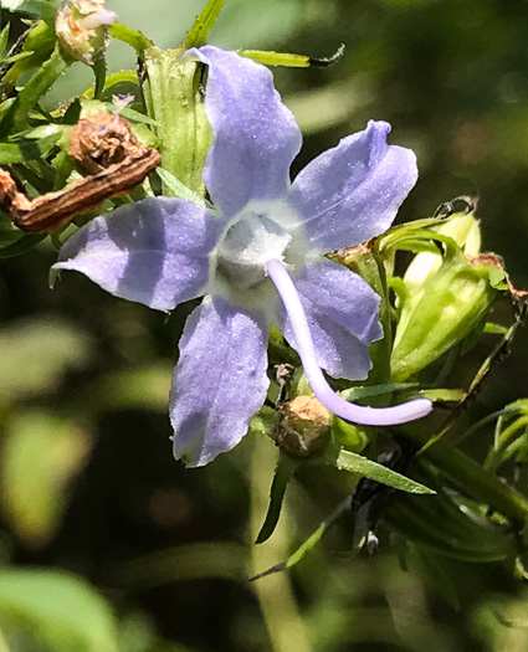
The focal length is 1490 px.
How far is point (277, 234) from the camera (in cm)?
9.7
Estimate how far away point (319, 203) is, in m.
0.095
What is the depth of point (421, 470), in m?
0.108
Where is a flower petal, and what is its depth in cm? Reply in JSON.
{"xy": [218, 380], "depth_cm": 9.2}
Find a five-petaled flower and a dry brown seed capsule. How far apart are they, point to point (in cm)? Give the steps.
Five-petaled flower: at (256, 258), depth ≈ 9.6 cm
Dry brown seed capsule: at (303, 426), depth ≈ 9.5 cm
Offset in the image plane ≈ 1.1 cm
Depth offset = 9.6 − 9.5 = 0.1 cm
Distance = √(offset in the image plane² + depth offset²) = √(1.1² + 0.1²) = 1.1 cm
